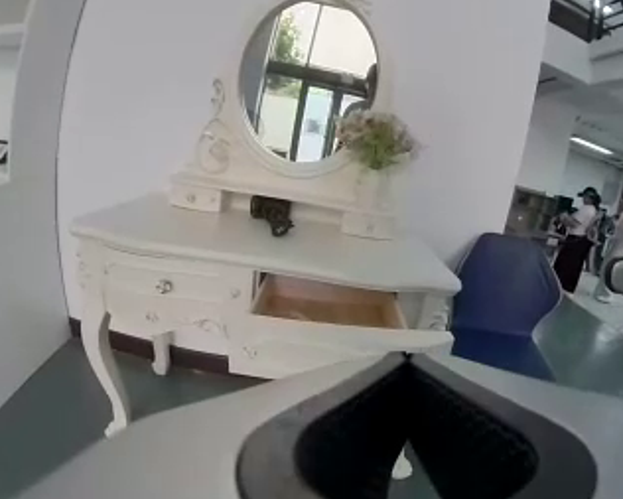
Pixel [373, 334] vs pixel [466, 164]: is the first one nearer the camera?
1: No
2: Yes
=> 2
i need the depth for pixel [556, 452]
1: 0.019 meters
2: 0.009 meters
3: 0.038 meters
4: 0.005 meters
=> 3
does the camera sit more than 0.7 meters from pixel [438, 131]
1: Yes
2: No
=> 1
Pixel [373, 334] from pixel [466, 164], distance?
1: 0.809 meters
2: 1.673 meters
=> 1
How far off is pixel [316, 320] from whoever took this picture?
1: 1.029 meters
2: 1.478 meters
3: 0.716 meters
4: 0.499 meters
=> 3
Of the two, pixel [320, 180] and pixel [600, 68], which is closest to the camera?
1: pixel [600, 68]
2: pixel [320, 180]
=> 2
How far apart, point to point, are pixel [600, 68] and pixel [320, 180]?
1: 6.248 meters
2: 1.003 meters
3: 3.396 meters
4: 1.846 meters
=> 3
